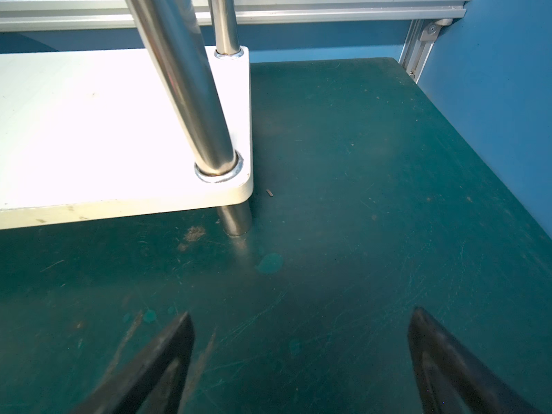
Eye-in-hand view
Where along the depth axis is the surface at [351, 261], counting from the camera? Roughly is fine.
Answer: Close to 18 centimetres.
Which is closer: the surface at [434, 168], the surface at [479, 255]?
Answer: Should be the surface at [479, 255].
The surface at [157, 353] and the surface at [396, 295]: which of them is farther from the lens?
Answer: The surface at [396, 295] is more distant.
